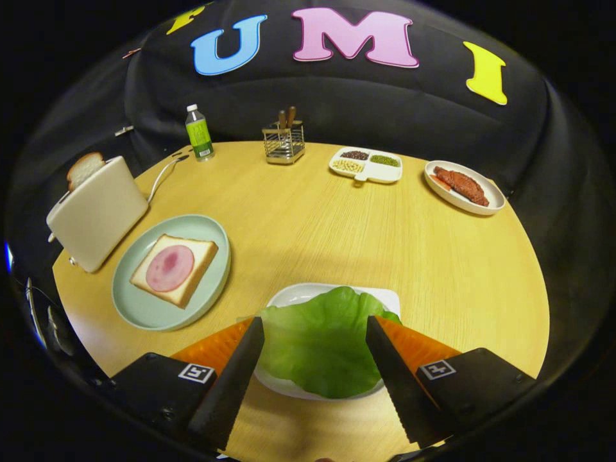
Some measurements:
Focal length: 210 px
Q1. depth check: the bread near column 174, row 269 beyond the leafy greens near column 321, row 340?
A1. yes

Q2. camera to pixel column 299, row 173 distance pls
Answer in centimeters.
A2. 45 centimeters

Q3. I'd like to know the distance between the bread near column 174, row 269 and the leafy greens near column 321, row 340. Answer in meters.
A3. 0.20 meters

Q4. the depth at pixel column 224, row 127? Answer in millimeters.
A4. 672 millimeters

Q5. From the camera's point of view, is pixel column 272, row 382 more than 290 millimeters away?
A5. no

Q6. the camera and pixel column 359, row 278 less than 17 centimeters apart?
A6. no

